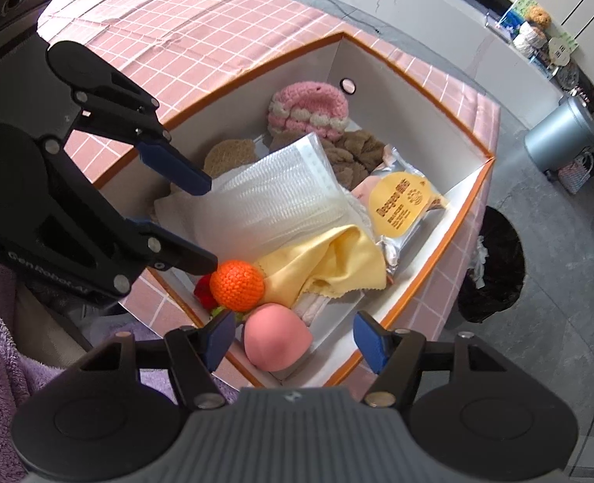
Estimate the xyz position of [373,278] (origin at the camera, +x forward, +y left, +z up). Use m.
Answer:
(0.224, -0.060, -0.029)

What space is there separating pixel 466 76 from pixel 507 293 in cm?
117.5

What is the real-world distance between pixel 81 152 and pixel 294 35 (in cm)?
38.0

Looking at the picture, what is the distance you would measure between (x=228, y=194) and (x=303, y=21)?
16.66 inches

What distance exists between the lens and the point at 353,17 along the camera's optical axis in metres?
1.124

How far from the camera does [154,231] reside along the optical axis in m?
0.120

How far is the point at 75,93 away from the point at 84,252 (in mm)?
80

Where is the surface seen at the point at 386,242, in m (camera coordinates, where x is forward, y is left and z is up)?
(0.244, -0.077, -0.001)

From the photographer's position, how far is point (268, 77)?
0.241 m

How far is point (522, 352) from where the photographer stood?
77.9 centimetres

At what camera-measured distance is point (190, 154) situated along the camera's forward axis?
246 millimetres

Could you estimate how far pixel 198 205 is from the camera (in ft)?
0.751

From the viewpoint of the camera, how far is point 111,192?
190 millimetres

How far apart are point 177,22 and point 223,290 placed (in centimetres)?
50.2

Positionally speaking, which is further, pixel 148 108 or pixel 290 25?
pixel 290 25

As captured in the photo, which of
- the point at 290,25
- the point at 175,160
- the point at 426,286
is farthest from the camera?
the point at 290,25

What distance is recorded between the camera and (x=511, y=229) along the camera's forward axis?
22.54 inches

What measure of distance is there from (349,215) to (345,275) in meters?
0.046

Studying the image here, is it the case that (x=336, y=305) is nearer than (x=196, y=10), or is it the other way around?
(x=336, y=305)

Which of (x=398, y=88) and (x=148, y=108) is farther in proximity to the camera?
(x=398, y=88)

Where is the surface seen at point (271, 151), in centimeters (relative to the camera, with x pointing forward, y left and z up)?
(28.2, 2.6, 9.0)

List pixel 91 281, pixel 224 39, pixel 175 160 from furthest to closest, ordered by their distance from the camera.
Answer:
pixel 224 39, pixel 175 160, pixel 91 281

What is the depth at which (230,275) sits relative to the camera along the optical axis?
0.206 m
